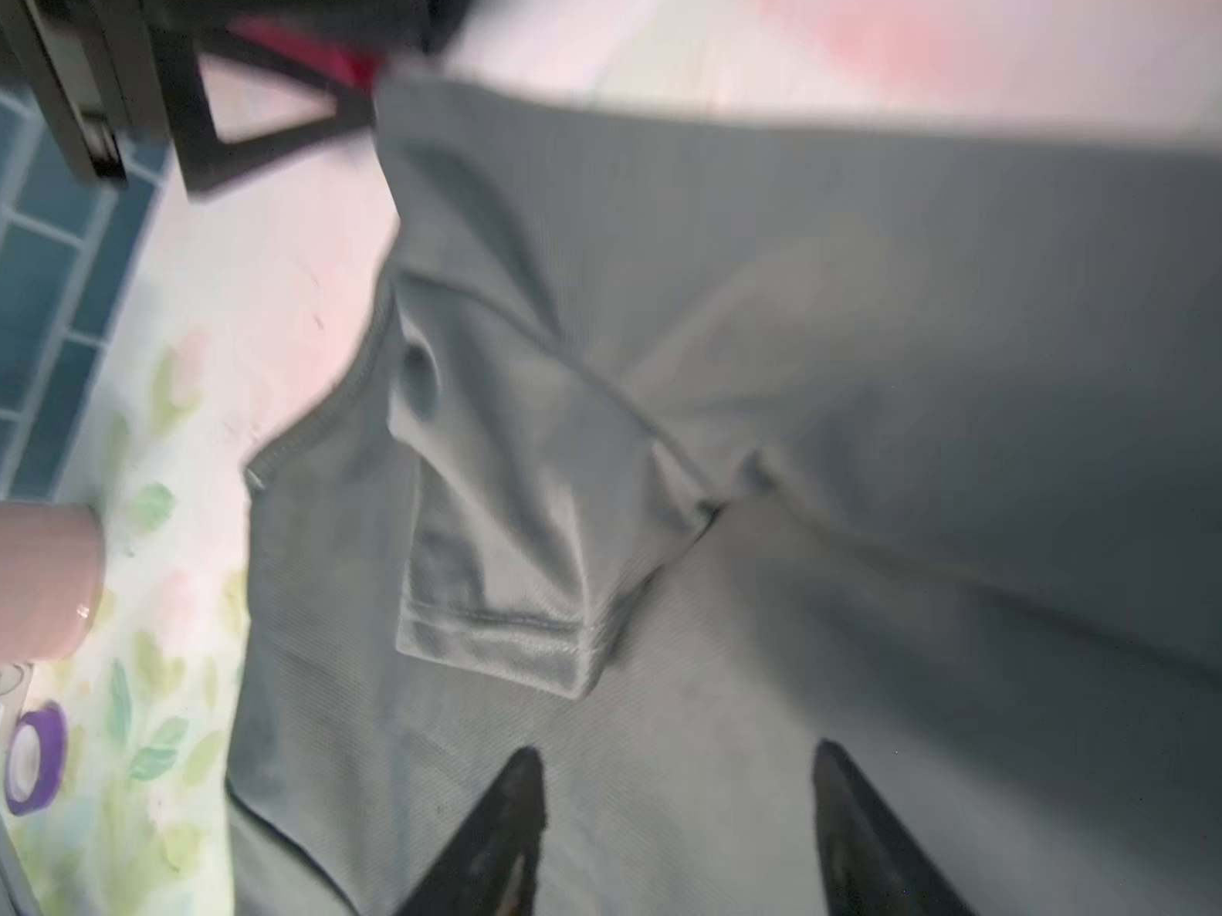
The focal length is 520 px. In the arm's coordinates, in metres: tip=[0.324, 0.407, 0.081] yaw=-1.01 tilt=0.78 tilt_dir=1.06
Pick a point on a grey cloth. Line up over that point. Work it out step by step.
Grey cloth: pixel (896, 444)
Where the gripper would land: (754, 700)
Error right in the picture ≈ 0.042 m
Error up in the picture ≈ 0.066 m
Picture right, in the arm's axes = (cos(yaw), sin(yaw)) = (cos(-1.01), sin(-1.01)) = (0.532, -0.847)
Picture up, in the arm's axes = (-sin(yaw), cos(yaw)) = (0.847, 0.532)
Move = error right · picture right + error up · picture up = 0.042 · (0.532, -0.847) + 0.066 · (0.847, 0.532) = (0.078, 0.000) m
Goal = tip + move = (0.324, 0.407) + (0.078, 0.000) = (0.402, 0.407) m
Length of the move = √(0.078² + 0.000²) = 0.078 m
Lined up before the move (within 0.02 m)? 0.078 ≥ 0.02, so no
